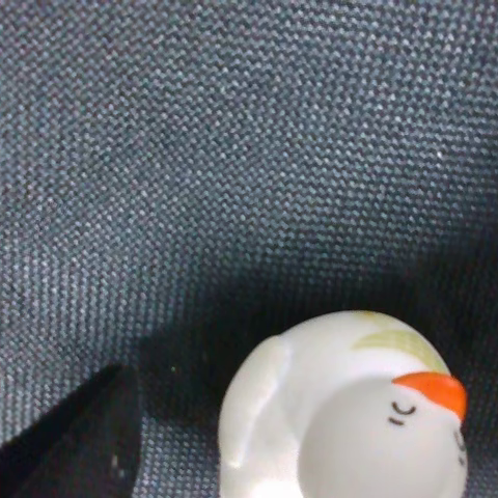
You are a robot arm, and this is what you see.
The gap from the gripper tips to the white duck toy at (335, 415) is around 0.022 m.
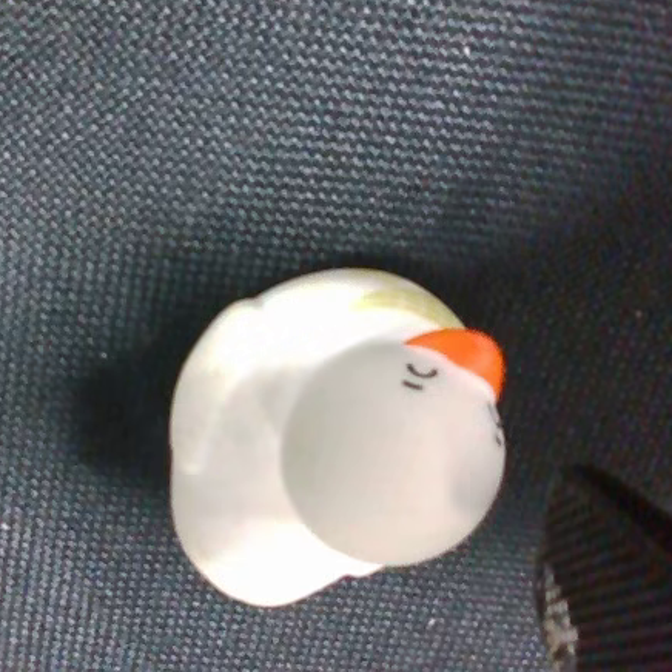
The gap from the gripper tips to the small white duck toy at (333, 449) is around 0.019 m.
